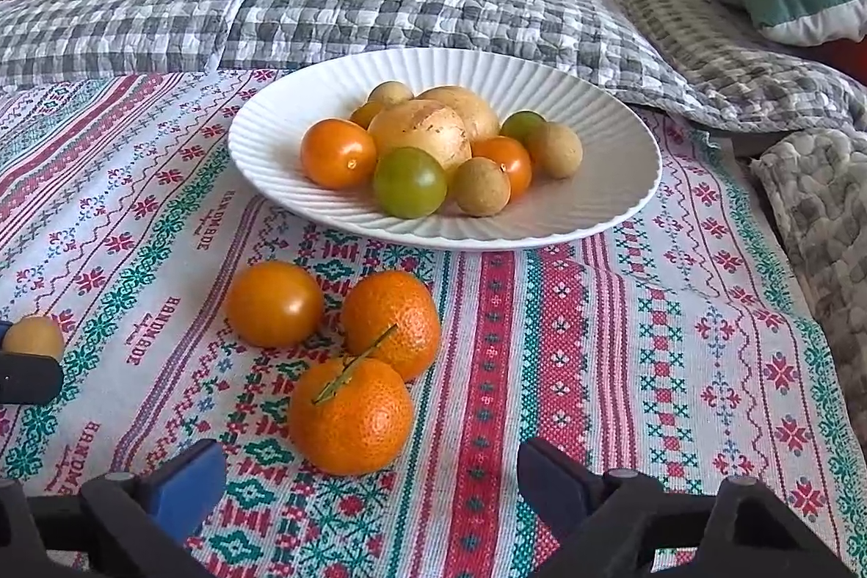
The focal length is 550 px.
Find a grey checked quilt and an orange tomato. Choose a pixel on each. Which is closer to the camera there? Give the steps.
Grey checked quilt: pixel (301, 4), depth ≈ 38.4 cm
Orange tomato: pixel (275, 302), depth ≈ 19.5 cm
Comparison: 19.5 < 38.4
Answer: orange tomato
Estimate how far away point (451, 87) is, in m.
0.267
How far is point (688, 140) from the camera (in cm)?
32.3
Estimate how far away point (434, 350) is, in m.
0.184
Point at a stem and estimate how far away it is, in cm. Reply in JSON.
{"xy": [346, 374], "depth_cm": 15.8}
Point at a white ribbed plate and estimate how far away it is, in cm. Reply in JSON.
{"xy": [595, 203], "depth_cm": 21.4}
